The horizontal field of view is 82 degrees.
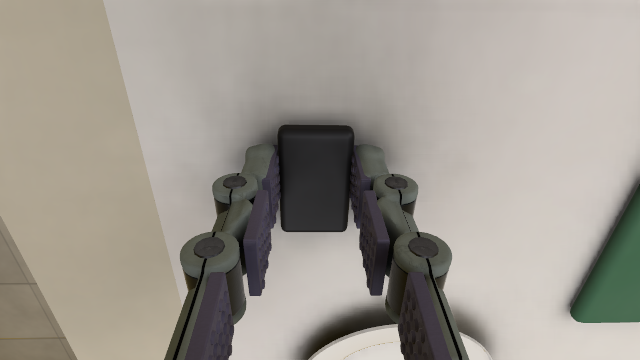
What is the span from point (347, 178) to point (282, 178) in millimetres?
26

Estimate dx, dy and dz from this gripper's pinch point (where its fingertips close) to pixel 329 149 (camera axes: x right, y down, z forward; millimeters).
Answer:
(5, -16, 2)

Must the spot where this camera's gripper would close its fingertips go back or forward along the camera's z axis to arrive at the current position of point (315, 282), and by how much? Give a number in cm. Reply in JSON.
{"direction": "forward", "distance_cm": 5.3}

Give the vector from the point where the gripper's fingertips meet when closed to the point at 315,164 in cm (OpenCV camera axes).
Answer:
(0.0, -1.1, 0.5)

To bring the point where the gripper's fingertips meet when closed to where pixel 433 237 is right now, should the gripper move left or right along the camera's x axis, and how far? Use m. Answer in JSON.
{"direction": "right", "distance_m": 0.033}

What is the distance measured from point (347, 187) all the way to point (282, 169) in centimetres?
2.8

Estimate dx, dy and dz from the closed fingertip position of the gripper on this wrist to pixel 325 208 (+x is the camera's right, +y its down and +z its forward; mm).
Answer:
(4, 8, 17)

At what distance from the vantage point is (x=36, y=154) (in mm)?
150

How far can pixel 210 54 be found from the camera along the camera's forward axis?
0.132 metres

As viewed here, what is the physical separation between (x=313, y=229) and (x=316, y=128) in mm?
47

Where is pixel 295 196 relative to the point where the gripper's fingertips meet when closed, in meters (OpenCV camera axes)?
(-0.008, 0.002, 0.013)

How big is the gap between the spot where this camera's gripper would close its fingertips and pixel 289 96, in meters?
0.038

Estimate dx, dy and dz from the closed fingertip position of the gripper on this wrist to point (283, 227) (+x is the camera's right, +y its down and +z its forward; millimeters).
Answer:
(-14, 16, 22)

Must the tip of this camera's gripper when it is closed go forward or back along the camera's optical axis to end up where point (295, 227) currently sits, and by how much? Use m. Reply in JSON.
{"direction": "forward", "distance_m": 0.021}

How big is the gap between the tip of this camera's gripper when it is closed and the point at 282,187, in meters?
0.018

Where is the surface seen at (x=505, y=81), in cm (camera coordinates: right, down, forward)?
(7.1, -3.8, 14.0)

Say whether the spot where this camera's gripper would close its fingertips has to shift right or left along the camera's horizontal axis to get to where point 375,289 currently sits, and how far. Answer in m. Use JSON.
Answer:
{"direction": "right", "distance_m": 0.018}

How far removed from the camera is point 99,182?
15.8 cm

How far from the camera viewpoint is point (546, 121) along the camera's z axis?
14.9cm

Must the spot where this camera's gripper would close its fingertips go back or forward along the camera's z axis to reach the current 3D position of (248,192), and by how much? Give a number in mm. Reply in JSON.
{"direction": "back", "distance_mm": 22}
